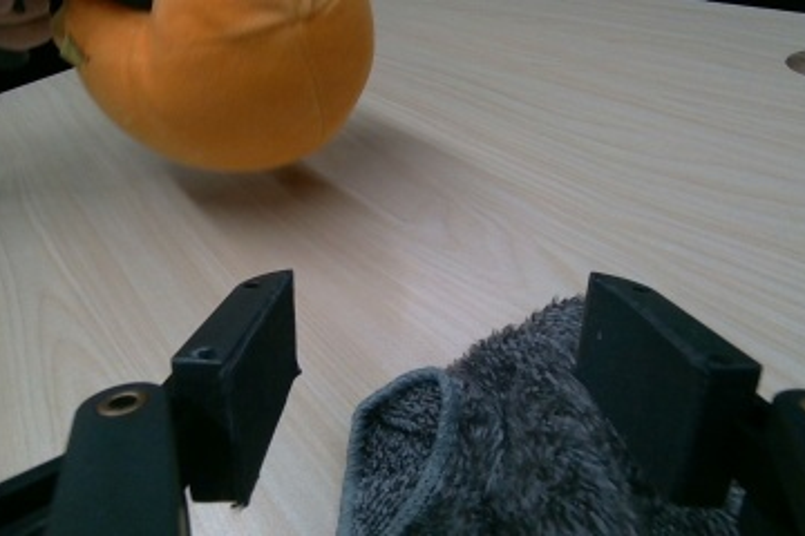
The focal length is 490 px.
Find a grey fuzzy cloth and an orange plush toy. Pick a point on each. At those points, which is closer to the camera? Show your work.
Grey fuzzy cloth: at (488, 454), depth ≈ 14.3 cm
Orange plush toy: at (224, 79), depth ≈ 20.0 cm
Compare the depths: 14.3 < 20.0
Answer: grey fuzzy cloth
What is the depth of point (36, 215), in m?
0.301
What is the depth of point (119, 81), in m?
0.214
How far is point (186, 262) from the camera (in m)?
0.249
